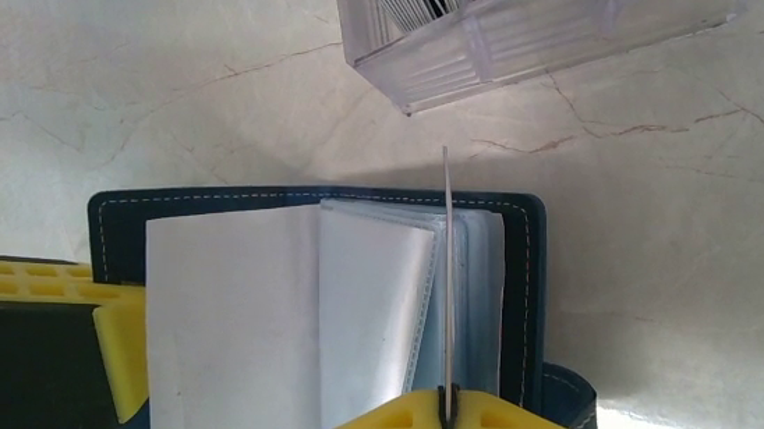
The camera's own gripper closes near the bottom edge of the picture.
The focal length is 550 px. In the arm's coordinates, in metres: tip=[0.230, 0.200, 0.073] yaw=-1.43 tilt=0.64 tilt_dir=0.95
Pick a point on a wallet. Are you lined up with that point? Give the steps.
Wallet: at (555, 394)
Going straight down, the gripper lands at: (531, 359)
Error right in the picture ≈ 0.001 m
Error up in the picture ≈ -0.013 m
Picture right, in the arm's axes = (cos(yaw), sin(yaw)) = (cos(-1.43), sin(-1.43)) = (0.140, -0.990)
Picture up, in the arm's axes = (-sin(yaw), cos(yaw)) = (0.990, 0.140)
Move = error right · picture right + error up · picture up = 0.001 · (0.140, -0.990) + (-0.013) · (0.990, 0.140) = (-0.013, -0.003) m
New position = tip + move = (0.230, 0.200) + (-0.013, -0.003) = (0.217, 0.197) m
Length of the move = √((-0.013)² + (-0.003)²) = 0.013 m
Lined up (within 0.02 m)? 0.013 < 0.02, so yes
